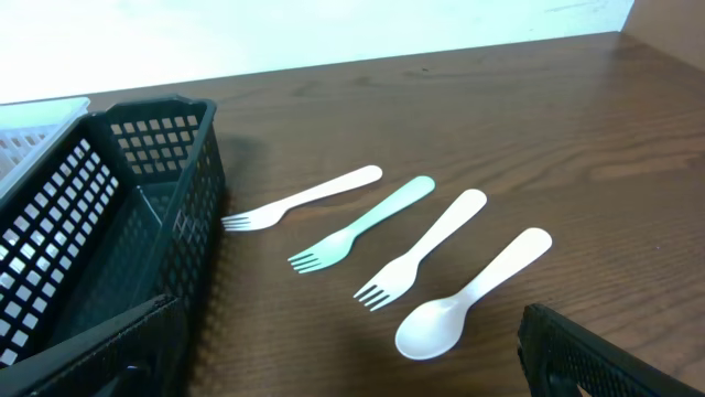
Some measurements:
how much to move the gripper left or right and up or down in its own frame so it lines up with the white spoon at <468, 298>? right 84 millimetres, then down 99 millimetres
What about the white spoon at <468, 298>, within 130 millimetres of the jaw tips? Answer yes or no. no
